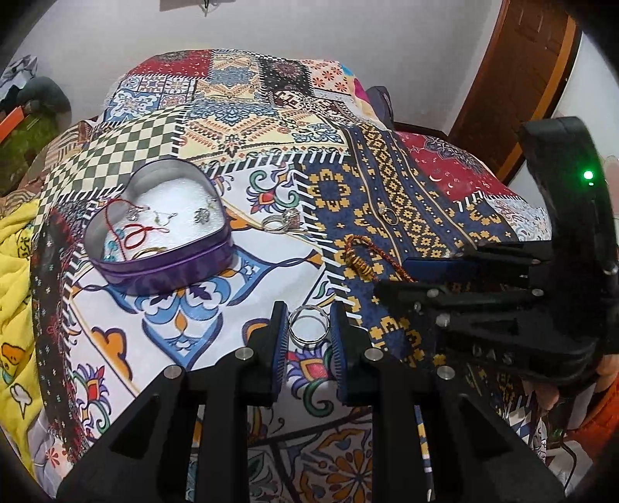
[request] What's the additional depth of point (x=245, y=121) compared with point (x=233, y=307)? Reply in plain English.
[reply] Around 86 mm deeper.
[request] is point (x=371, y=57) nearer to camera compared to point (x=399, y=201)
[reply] No
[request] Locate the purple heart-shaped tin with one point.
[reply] (x=163, y=228)
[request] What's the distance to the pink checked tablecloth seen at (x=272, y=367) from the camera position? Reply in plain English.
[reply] The camera can't see the pink checked tablecloth from here.
